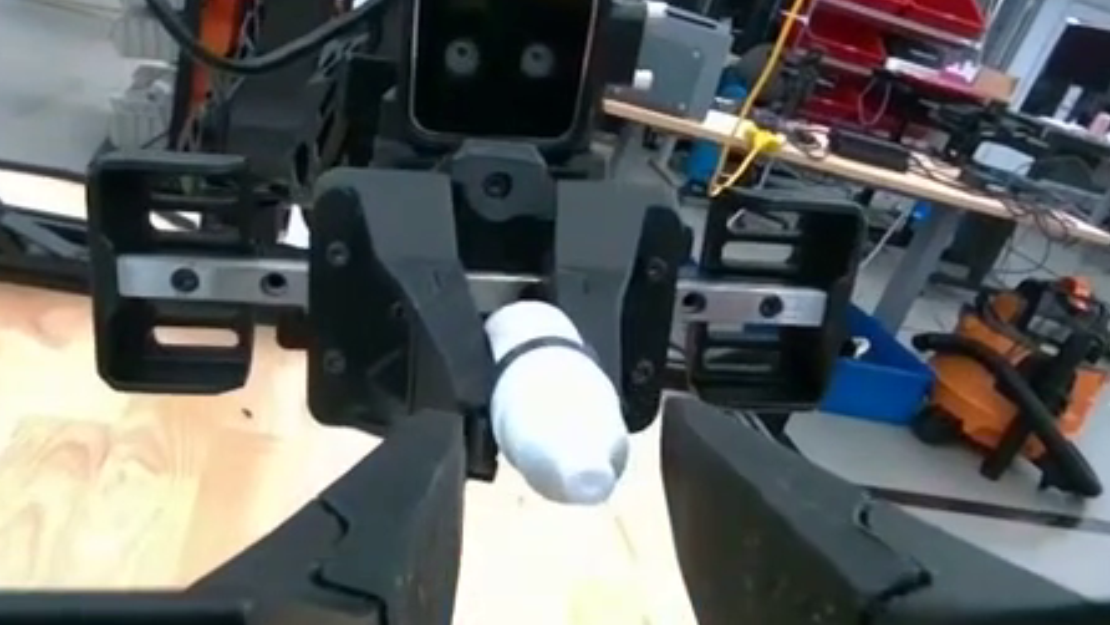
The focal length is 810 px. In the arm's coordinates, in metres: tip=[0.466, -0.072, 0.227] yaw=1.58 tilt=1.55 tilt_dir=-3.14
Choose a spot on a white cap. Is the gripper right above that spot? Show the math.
White cap: at (556, 429)
Spot straight below the gripper: below the picture
Gap right in the picture: about 0.001 m
Gap up in the picture: about 0.006 m
Picture right, in the arm's axes = (cos(yaw), sin(yaw)) = (cos(1.58), sin(1.58)) = (-0.009, 1.000)
Picture up, in the arm's axes = (-sin(yaw), cos(yaw)) = (-1.000, -0.009)
Move = gap right * picture right + gap up * picture up = 0.001 * (-0.009, 1.000) + 0.006 * (-1.000, -0.009) = (-0.006, 0.001) m
Goal = tip + move = (0.466, -0.072) + (-0.006, 0.001) = (0.460, -0.071) m
Distance to move = sqrt((-0.006)^2 + 0.001^2) = 0.006 m
Lined up (within 0.02 m)? 0.006 < 0.02, so yes
